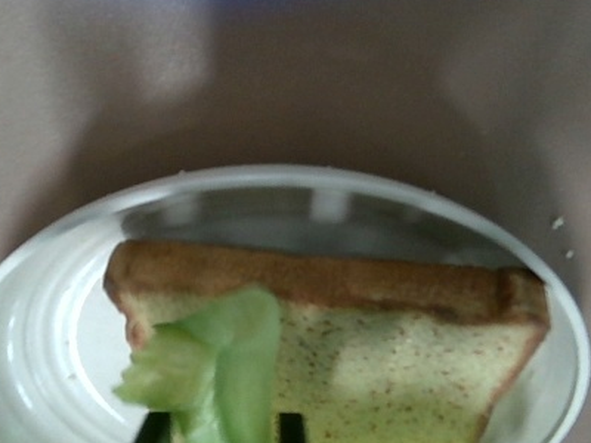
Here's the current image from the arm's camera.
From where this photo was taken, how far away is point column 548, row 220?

17.3 centimeters

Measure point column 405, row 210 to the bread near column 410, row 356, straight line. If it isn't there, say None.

4.1 centimeters

